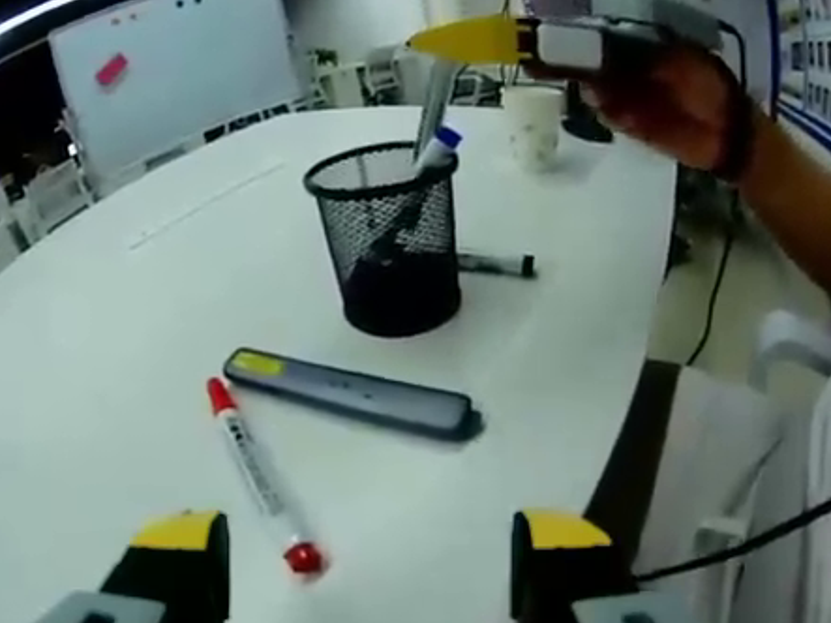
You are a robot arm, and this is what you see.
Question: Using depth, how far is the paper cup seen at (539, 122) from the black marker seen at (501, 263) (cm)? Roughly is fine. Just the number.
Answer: 23

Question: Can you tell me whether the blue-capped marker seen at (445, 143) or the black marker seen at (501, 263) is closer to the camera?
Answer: blue-capped marker

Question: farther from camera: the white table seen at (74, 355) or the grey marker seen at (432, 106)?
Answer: white table

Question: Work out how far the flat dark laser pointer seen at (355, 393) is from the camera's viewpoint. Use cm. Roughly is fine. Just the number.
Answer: 20

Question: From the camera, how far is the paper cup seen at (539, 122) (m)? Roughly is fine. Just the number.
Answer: 0.37

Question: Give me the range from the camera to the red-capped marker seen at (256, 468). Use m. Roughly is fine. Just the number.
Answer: 0.17

